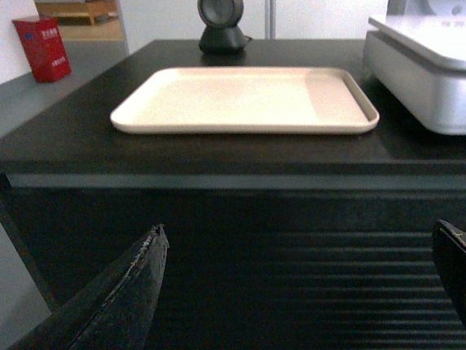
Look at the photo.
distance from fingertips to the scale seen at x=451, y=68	11.0 in
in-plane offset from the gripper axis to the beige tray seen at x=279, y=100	0.3 in to the right, 3.4 in down
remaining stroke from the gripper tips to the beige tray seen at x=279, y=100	13.7 in
